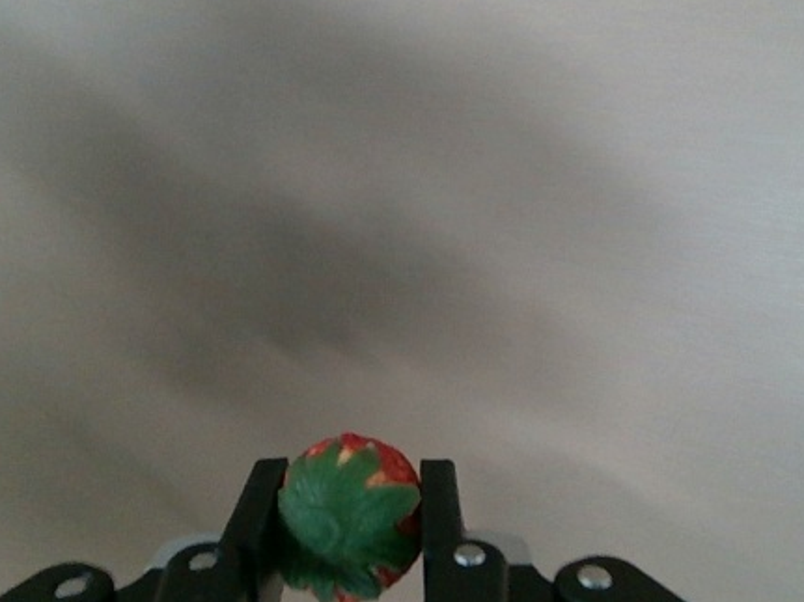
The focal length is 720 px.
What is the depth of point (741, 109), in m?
0.204
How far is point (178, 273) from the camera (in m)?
0.255
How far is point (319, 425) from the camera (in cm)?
24.6
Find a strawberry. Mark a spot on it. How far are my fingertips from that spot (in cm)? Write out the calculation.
Where the fingertips would meet: at (354, 498), depth ~ 16.4 cm
Strawberry: at (349, 494), depth ~ 13.5 cm
Forward = object depth - fingertip depth = 13.5 - 16.4 = -2.9 cm
Right of the fingertips ~ 0.1 cm
Down from the fingertips ~ -1.1 cm
Total distance = sqrt(forward**2 + right**2 + down**2) = sqrt((-2.9)**2 + 0.1**2 + (-1.1)**2) = 3.1 cm
